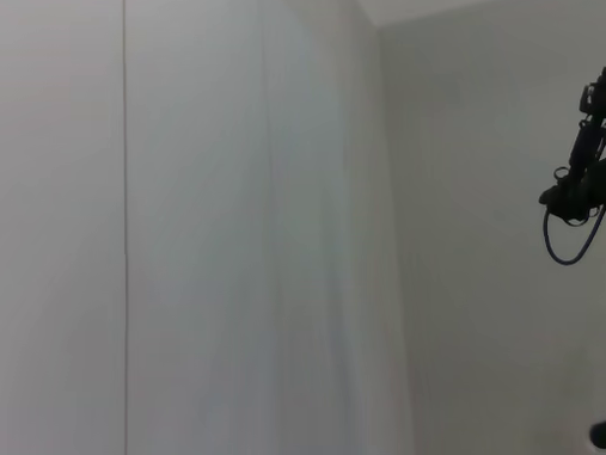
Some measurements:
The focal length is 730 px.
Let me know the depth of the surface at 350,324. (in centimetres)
127.8

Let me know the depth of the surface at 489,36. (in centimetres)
170.3

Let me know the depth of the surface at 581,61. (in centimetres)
161.4

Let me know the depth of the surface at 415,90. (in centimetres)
174.0

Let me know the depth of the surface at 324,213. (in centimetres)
124.0

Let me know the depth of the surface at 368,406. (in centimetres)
130.2

